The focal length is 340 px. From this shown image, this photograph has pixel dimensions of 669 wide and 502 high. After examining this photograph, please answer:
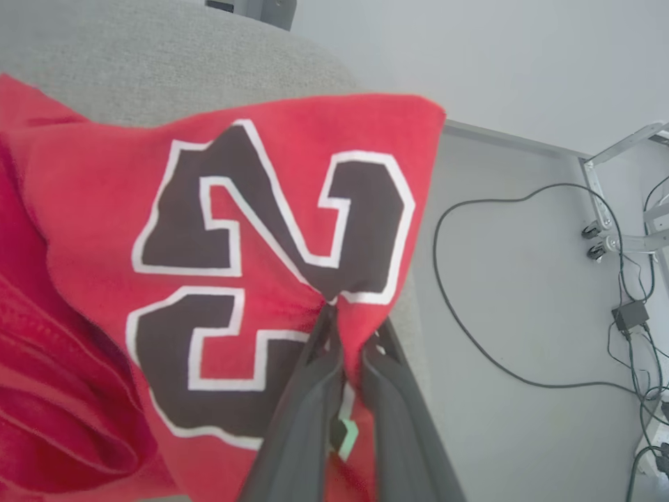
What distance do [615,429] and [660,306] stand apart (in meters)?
0.42

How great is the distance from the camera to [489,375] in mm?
690

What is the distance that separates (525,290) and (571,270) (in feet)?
0.59

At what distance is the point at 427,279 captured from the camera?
71.6cm

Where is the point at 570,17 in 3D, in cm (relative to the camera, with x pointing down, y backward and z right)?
(-42.3, -59.1, 42.8)

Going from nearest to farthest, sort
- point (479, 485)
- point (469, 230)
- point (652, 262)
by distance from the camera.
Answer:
point (479, 485) < point (469, 230) < point (652, 262)

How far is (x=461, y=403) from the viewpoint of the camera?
0.65m

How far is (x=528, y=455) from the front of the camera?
0.66m

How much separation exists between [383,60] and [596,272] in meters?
0.77

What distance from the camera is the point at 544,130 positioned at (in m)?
0.89

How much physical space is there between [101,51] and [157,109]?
0.202 feet

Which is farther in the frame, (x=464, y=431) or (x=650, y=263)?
(x=650, y=263)

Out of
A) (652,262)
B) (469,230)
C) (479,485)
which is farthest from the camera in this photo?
(652,262)

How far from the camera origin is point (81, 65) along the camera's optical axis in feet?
0.78

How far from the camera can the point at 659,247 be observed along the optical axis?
35.01 inches

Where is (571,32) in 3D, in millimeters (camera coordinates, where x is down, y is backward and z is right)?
(-415, -621, 450)

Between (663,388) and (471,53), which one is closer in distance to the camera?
(471,53)

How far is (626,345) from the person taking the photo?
835mm

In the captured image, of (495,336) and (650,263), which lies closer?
(495,336)

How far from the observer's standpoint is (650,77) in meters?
0.73

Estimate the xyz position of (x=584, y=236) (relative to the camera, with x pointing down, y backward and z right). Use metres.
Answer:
(-0.041, -0.906, 0.679)

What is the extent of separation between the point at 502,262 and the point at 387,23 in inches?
21.97

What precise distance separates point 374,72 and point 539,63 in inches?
13.61
